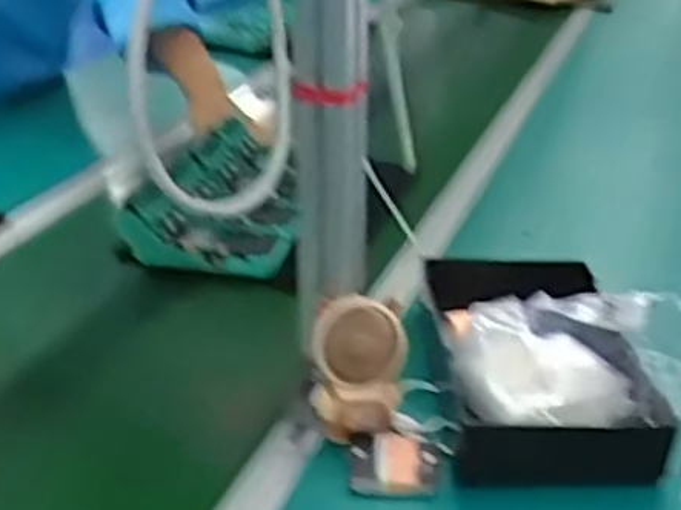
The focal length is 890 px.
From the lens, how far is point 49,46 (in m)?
1.267

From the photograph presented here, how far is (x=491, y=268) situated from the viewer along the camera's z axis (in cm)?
85.0

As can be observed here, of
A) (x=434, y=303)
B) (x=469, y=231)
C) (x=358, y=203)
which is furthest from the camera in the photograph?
(x=469, y=231)

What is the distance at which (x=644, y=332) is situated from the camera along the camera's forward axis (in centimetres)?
71.2

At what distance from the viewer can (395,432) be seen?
2.258 ft

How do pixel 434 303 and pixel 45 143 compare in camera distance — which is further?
pixel 45 143

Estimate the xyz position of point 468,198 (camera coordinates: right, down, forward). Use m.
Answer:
(0.323, -0.142, 2.248)

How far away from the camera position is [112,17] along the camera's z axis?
1.249 m

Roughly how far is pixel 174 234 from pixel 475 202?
1.431 metres

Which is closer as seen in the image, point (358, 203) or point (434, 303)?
point (358, 203)

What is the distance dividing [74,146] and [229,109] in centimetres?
28.2

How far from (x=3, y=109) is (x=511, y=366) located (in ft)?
3.134

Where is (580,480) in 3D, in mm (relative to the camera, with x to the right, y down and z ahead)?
(178, 167, 654)

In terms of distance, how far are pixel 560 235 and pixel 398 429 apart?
5.790ft

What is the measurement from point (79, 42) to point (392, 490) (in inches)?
35.49

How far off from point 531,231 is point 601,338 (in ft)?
5.242

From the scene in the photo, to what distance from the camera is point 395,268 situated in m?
0.944

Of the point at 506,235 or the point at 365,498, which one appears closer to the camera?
the point at 365,498

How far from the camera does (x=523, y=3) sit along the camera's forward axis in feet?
6.806

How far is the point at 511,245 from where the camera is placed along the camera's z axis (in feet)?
7.664

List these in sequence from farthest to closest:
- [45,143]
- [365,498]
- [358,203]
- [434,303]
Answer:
[45,143] > [434,303] > [358,203] > [365,498]

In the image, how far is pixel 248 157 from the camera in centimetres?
111.4

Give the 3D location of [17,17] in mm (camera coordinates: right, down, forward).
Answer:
(-438, -323, 1229)
